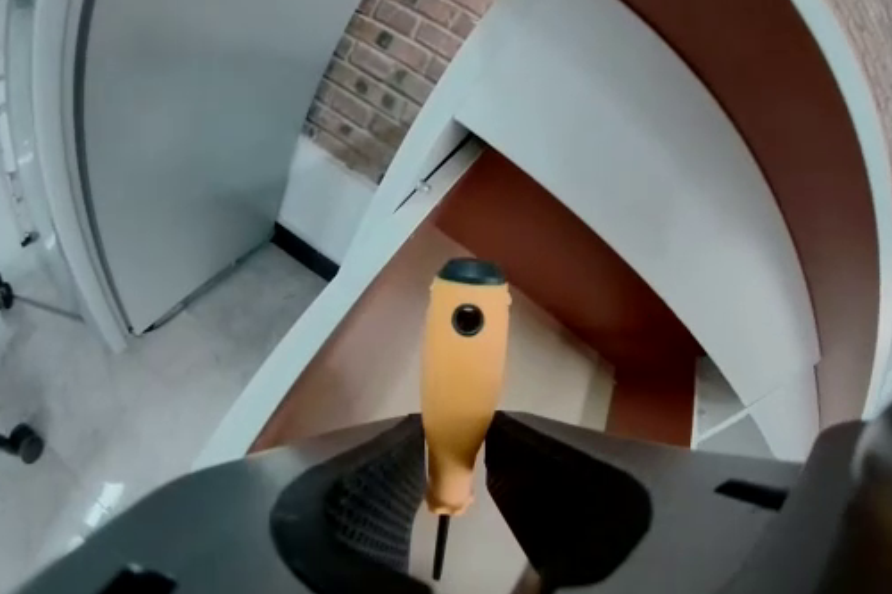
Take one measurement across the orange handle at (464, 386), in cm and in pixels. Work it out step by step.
Physical size ≈ 2.8 cm
Opposite edges: (421, 382), (501, 391)
Size in the image = sqrt((501 - 421)^2 + (391 - 382)^2) = 81 px
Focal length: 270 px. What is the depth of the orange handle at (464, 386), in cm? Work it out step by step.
Distance from the camera = focal length * physical size / size in the image = 270 * 2.8 / 81 = 9.3 cm
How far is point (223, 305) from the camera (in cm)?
55.8
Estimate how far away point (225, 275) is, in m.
0.601
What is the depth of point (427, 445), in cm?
9.3
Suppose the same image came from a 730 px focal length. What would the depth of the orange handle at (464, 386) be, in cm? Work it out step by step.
Distance from the camera = focal length * physical size / size in the image = 730 * 2.8 / 81 = 25.2 cm
